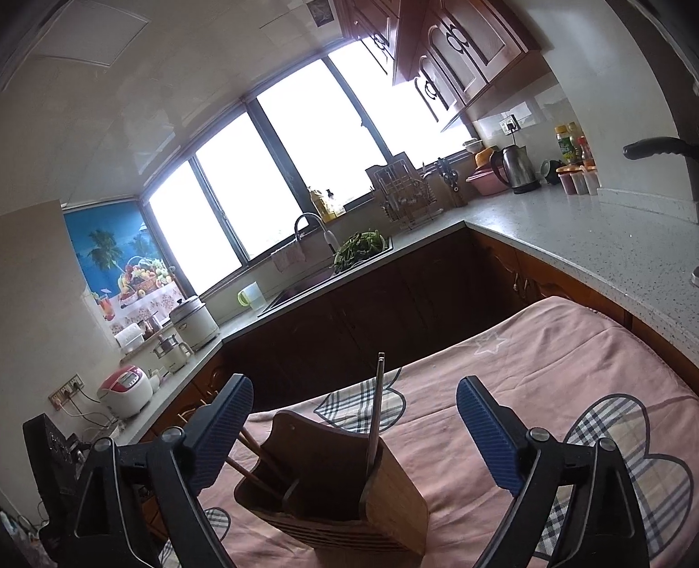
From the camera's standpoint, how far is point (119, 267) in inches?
61.83

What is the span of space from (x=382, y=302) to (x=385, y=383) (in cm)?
80.8

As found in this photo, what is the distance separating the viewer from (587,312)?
0.32 metres

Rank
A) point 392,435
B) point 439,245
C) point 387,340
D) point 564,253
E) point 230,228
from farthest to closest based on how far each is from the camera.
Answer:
point 230,228 → point 387,340 → point 439,245 → point 564,253 → point 392,435

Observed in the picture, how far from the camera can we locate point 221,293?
2.02 m

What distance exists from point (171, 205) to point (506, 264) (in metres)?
2.52

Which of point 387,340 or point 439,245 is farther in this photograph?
point 387,340

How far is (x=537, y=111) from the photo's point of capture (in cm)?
83.2

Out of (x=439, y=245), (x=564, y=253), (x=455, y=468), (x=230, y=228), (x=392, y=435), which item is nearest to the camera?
(x=455, y=468)

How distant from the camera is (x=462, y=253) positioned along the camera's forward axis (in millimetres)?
1144

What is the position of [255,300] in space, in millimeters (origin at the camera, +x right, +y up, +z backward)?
(-608, -102, -1728)

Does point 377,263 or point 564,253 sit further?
point 377,263

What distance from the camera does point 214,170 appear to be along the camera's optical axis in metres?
1.93

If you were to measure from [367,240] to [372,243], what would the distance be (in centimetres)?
3.5

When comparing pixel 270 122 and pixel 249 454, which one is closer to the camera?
pixel 249 454

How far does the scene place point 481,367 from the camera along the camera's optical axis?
1.252 feet

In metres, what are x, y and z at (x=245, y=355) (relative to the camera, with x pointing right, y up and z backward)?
(-0.595, -0.402, -1.466)

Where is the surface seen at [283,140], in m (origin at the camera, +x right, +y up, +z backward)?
(-0.485, 1.066, -1.813)

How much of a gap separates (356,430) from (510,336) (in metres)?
0.30

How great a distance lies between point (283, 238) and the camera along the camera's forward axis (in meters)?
2.02

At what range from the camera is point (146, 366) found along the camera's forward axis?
134.1 cm

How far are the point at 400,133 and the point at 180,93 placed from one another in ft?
4.93

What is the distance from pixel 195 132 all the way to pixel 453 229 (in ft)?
6.83
